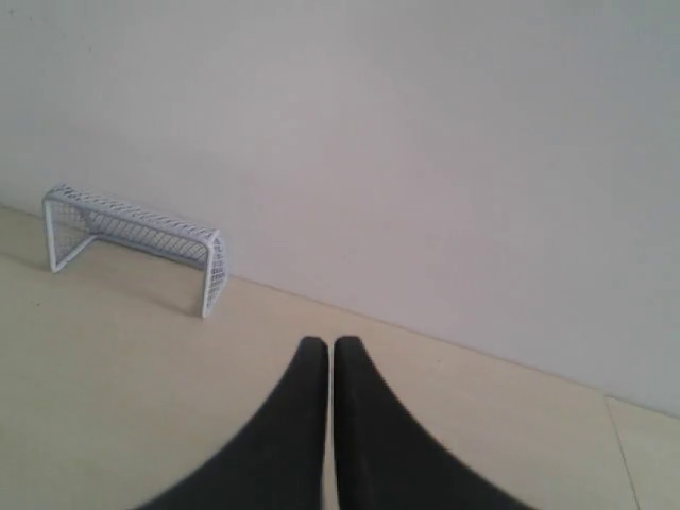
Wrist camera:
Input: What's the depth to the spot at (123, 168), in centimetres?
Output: Maybe 64.3 cm.
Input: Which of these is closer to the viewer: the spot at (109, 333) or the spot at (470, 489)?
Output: I'd say the spot at (470, 489).
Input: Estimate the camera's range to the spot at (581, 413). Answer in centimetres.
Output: Approximately 66.3 cm.
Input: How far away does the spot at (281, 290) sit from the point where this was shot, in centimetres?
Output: 71.4 cm, roughly.
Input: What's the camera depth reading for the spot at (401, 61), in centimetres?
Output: Approximately 49.8 cm.
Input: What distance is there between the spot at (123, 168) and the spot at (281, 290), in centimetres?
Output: approx 25.2 cm
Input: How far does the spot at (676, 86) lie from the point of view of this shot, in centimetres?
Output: 46.4 cm.
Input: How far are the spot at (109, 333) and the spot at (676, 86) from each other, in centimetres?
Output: Close to 62.1 cm.
